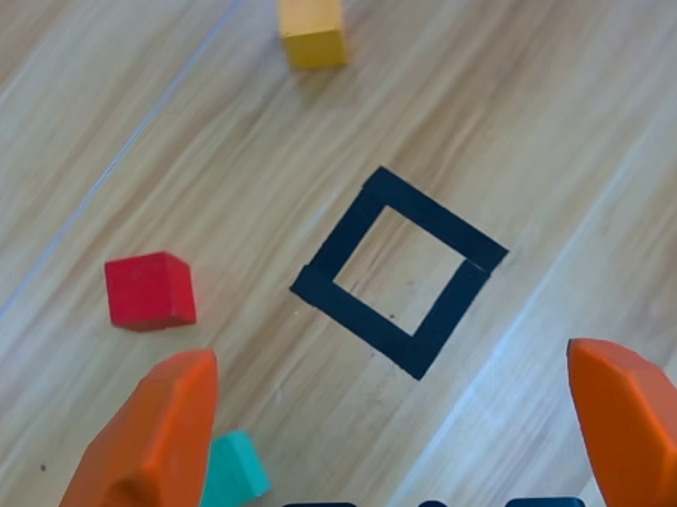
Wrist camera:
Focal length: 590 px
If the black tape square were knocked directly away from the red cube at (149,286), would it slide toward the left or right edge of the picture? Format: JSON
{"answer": "right"}

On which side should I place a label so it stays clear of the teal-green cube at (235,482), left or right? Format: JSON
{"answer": "right"}

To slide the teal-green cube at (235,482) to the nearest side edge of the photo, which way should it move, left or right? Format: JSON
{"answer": "left"}

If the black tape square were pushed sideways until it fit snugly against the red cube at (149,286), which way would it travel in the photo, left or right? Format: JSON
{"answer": "left"}

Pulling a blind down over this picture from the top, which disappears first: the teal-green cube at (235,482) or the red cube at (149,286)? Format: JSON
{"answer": "the red cube"}

